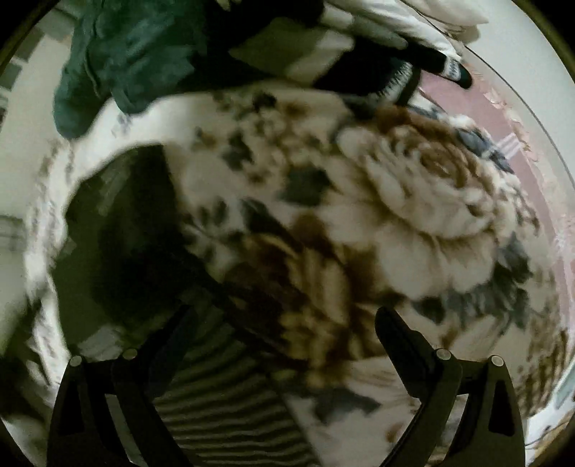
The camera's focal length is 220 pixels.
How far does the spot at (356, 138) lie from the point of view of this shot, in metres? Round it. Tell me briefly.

The spot at (356, 138) is at a depth of 0.19 metres.

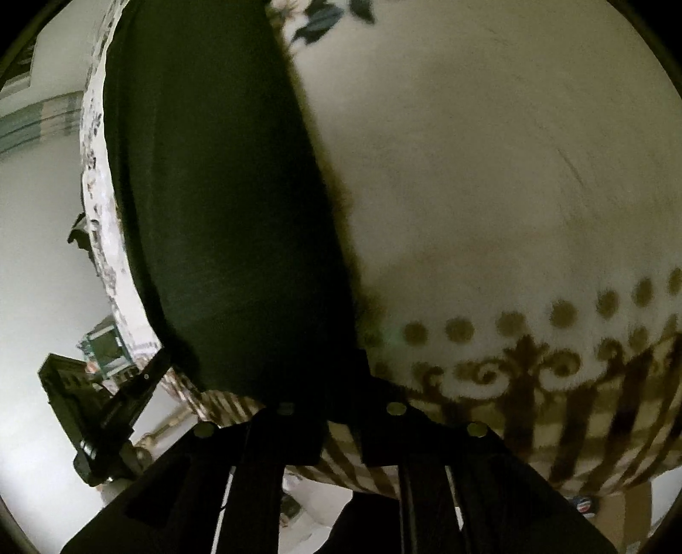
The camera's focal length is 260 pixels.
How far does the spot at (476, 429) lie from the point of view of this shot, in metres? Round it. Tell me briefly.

The spot at (476, 429) is at a depth of 0.07 metres.

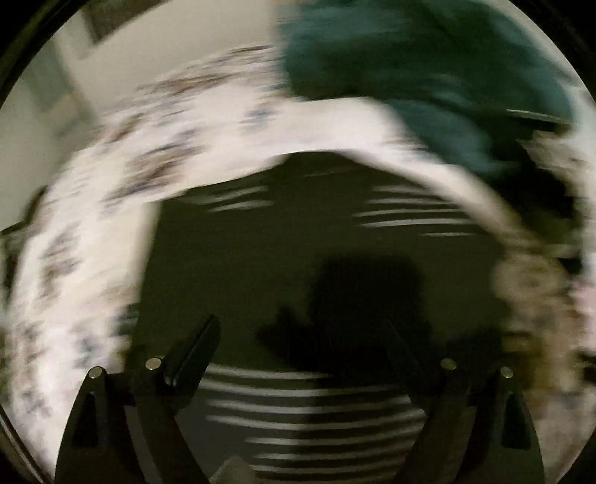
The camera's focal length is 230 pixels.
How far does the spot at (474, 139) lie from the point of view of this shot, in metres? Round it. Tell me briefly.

The spot at (474, 139) is at a depth of 0.28 metres.

